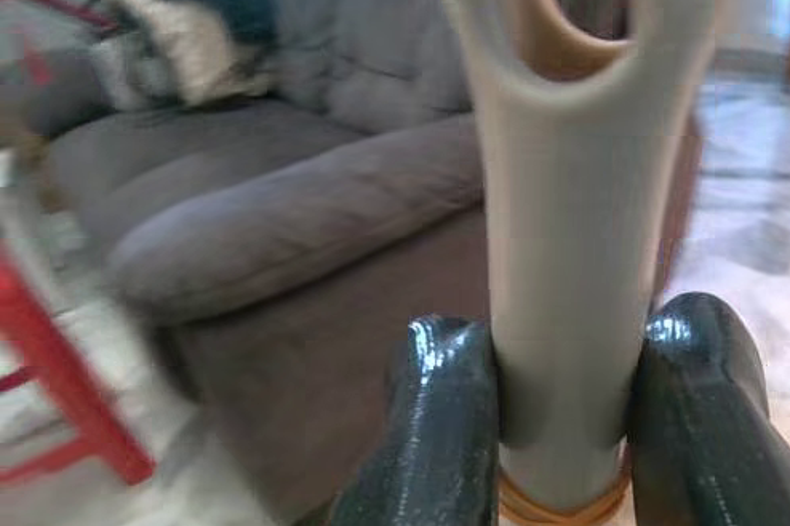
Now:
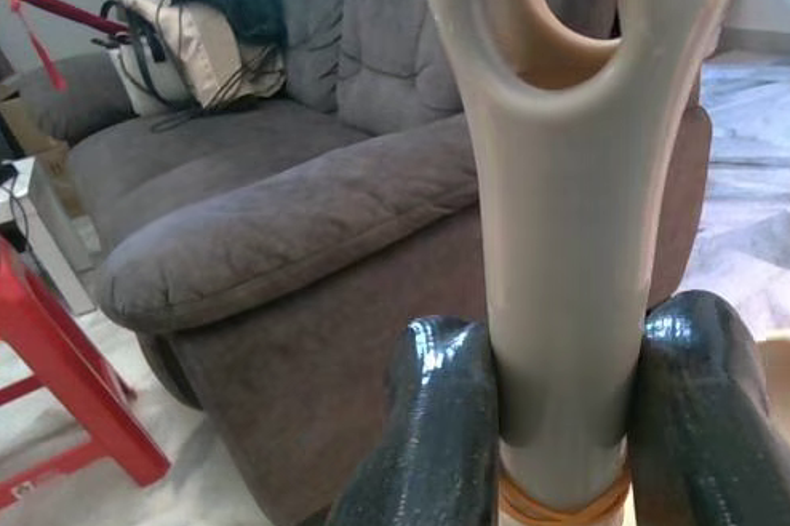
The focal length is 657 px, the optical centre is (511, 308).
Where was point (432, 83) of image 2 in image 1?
[434, 83]
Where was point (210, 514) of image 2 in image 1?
[202, 513]
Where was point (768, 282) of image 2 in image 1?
[750, 287]
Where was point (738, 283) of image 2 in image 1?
[722, 288]
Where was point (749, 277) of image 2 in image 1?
[732, 282]
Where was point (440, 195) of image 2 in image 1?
[451, 191]
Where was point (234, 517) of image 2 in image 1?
[228, 516]
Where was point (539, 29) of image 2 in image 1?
on the gripper
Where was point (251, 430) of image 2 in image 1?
[259, 423]
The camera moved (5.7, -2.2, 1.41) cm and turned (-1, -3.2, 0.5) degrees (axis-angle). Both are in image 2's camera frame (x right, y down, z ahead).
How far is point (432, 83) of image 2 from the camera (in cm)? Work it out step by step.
In image 1: (434, 83)
Lens distortion: small
Corrected for the turn = (434, 83) rotated by (1, 3.2, -0.5) degrees = (469, 72)
Shift in x = 469 - 432 = 37 px
Pixels from centre = 469 - 511 = -42 px
Depth = (focal length * move right - pixels from centre * move ahead) / shift = (657 * 5.7 - (-42) * 1.41) / 37 = (3744.9 - (-59.22)) / 37 = 3804.12 / 37 = 102.8 cm
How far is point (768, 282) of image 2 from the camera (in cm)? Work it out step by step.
In image 1: (750, 287)
Lens distortion: small
Corrected for the turn = (750, 287) rotated by (1, 3.2, -0.5) degrees = (792, 273)
Shift in x = 792 - 768 = 24 px
Pixels from centre = 792 - 511 = 281 px
Depth = (focal length * move right - pixels from centre * move ahead) / shift = (657 * 5.7 - 281 * 1.41) / 24 = (3744.9 - 396.21) / 24 = 3348.69 / 24 = 139.5 cm
